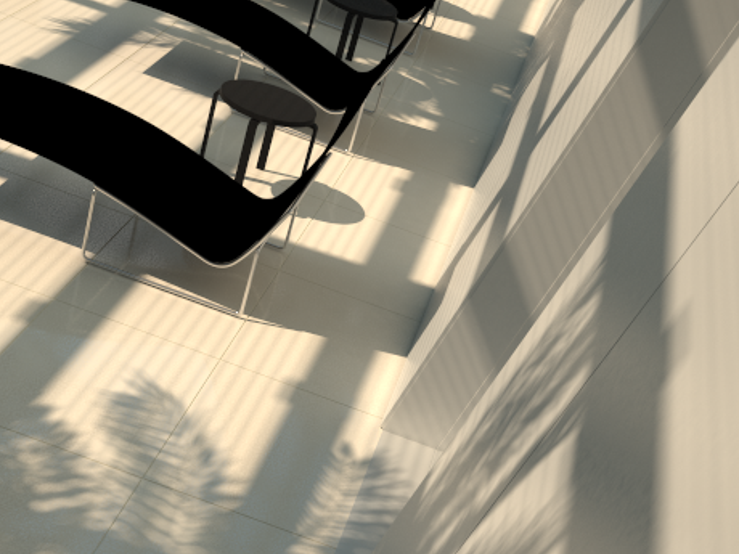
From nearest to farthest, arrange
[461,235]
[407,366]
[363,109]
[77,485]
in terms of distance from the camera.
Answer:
[77,485] < [407,366] < [461,235] < [363,109]

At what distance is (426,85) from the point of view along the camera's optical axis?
1126 cm

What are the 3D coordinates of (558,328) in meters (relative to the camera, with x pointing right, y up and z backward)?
(0.47, -0.13, -3.59)

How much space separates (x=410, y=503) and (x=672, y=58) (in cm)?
229

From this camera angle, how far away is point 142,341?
6.52m

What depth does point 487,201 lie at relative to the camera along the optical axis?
7.93 meters

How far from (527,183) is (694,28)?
3.63 ft

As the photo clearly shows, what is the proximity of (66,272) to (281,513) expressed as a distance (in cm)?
195

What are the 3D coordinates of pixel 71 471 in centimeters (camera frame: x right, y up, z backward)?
(-116, -75, -544)

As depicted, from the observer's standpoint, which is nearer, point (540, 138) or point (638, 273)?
point (638, 273)

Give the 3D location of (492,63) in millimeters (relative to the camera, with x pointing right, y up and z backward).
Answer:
(1019, 1715, -12356)

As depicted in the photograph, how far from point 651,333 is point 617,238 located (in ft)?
3.05

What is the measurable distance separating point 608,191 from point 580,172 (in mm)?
135

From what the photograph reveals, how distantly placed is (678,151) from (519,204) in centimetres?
276

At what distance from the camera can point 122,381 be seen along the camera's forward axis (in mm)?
6153

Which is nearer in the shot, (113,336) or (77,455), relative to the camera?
(77,455)

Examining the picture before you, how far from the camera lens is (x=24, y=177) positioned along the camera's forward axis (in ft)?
25.3

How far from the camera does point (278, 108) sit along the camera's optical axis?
27.0ft

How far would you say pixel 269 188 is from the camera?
8.56m

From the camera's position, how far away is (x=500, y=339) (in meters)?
6.17

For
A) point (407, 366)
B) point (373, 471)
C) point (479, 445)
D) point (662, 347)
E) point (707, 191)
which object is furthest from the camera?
point (407, 366)

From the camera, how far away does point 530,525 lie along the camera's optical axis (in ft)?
8.60

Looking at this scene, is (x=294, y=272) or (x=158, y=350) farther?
(x=294, y=272)
